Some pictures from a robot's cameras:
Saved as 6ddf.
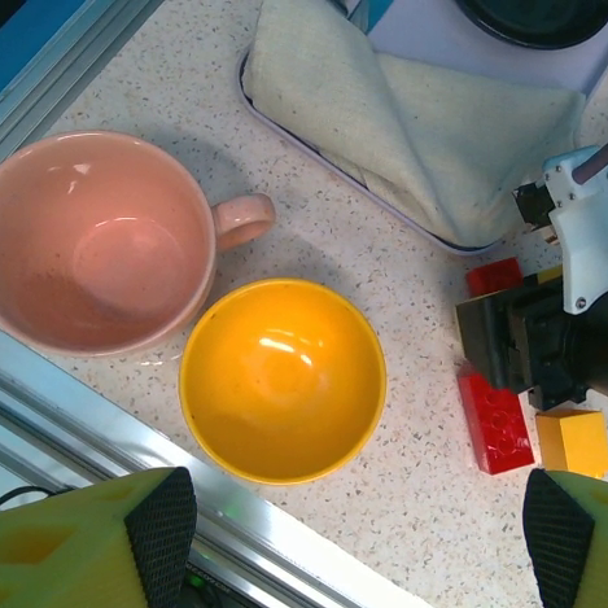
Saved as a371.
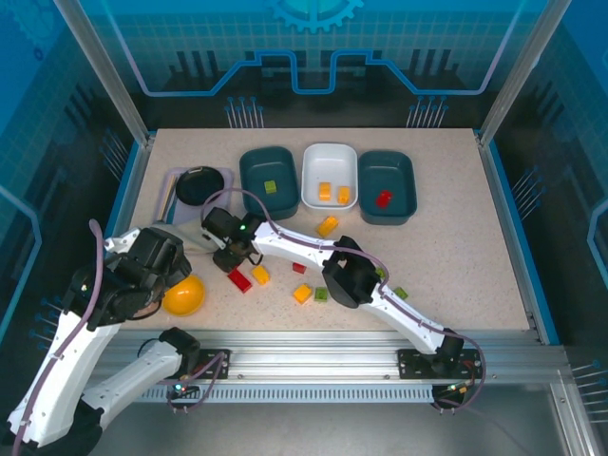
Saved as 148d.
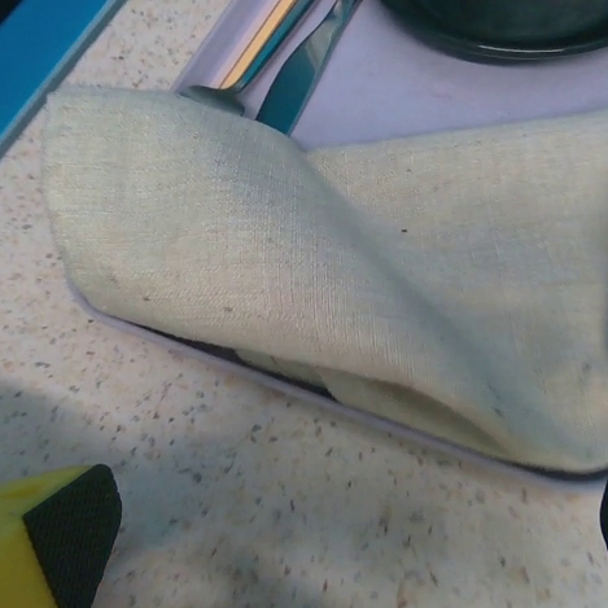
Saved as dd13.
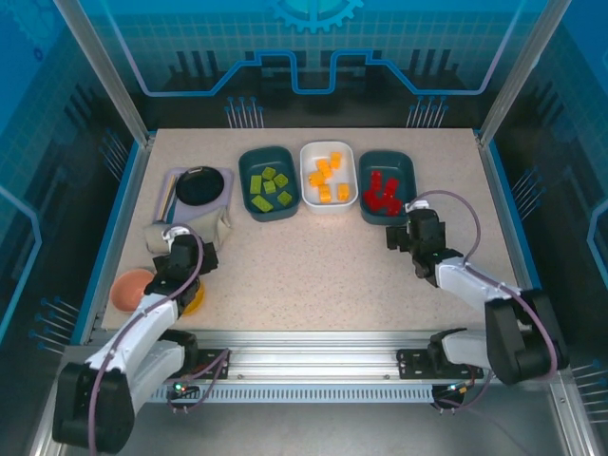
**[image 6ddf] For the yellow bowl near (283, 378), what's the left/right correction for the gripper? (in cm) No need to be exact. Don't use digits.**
Five centimetres to the left

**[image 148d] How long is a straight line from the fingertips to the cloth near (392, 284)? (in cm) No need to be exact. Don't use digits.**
Seven centimetres

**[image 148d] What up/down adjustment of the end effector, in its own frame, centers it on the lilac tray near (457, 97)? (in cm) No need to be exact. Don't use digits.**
Six centimetres up

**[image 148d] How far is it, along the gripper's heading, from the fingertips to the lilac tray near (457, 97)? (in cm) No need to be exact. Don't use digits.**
Seventeen centimetres

